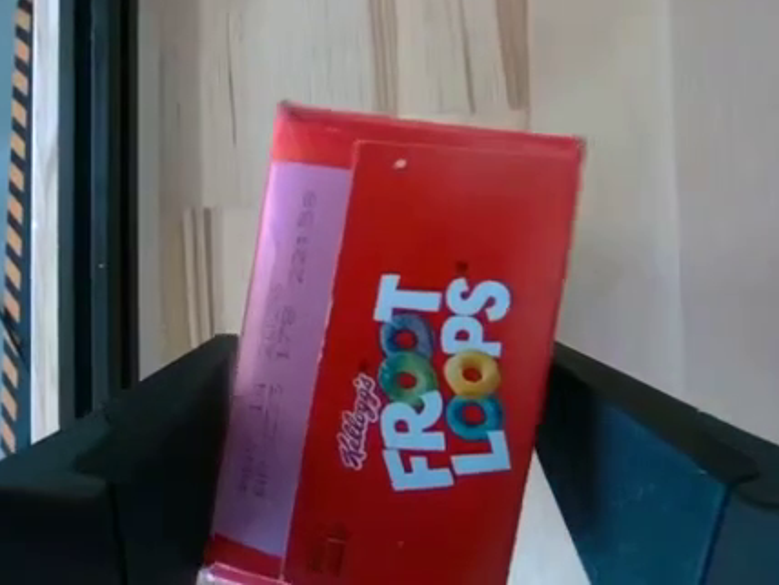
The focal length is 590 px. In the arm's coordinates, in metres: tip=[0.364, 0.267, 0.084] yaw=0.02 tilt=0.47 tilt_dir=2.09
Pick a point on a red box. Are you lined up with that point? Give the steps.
Red box: pixel (417, 221)
Spot straight below the gripper: (389, 364)
Gap right in the picture ≈ 0.008 m
Gap up in the picture ≈ 0.023 m
Picture right, in the arm's axes = (cos(yaw), sin(yaw)) = (cos(0.02), sin(0.02)) = (1.000, 0.020)
Picture up, in the arm's axes = (-sin(yaw), cos(yaw)) = (-0.020, 1.000)
Move = gap right * picture right + gap up * picture up = 0.008 * (1.000, 0.020) + 0.023 * (-0.020, 1.000) = (0.008, 0.023) m
Goal = tip + move = (0.364, 0.267) + (0.008, 0.023) = (0.372, 0.290) m
Length of the move = sqrt(0.008^2 + 0.023^2) = 0.024 m
Lined up (within 0.02 m)? 0.024 >= 0.02, so no
